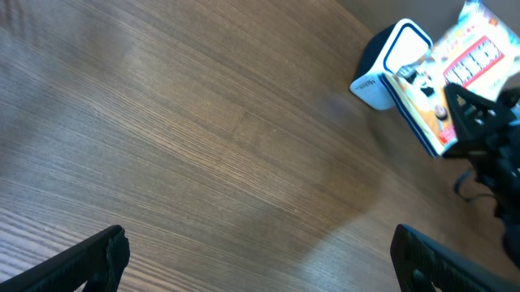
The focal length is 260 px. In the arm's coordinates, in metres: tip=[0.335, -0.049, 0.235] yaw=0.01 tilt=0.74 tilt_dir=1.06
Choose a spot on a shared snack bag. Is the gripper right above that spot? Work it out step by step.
Shared snack bag: pixel (472, 60)
Where the gripper would land: (174, 205)
Offset right in the picture: about 0.350 m
Offset up in the picture: about 0.194 m
Picture right, in the arm's axes = (cos(yaw), sin(yaw)) = (cos(0.01), sin(0.01)) = (1.000, 0.010)
Picture up, in the arm's axes = (-sin(yaw), cos(yaw)) = (-0.010, 1.000)
Move = offset right * picture right + offset up * picture up = 0.350 * (1.000, 0.010) + 0.194 * (-0.010, 1.000) = (0.348, 0.198) m
New position = tip + move = (0.335, -0.049) + (0.348, 0.198) = (0.683, 0.149) m
Distance to move = sqrt(0.348^2 + 0.198^2) = 0.400 m
Lined up (within 0.02 m)? 0.400 >= 0.02, so no
